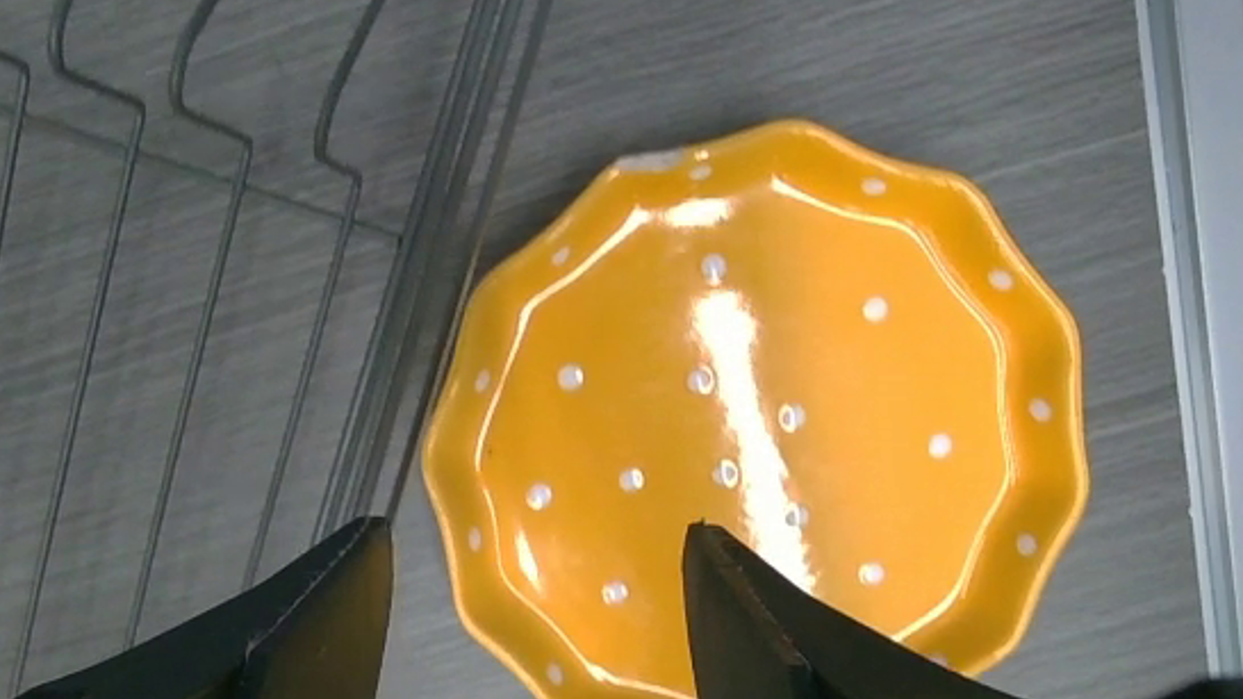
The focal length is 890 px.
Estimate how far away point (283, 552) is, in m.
0.288
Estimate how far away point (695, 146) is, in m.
0.242
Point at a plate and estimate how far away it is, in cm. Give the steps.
Location: (781, 333)
Edges: (445, 536), (1072, 323)
Apparent span = √((1072 − 445)² + (536 − 323)²) = 662 px
Real span ≈ 19.2 cm
Distance = focal length × real span / apparent span = 890 × 19.2 / 662 = 25.8 cm
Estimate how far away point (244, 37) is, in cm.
25.5
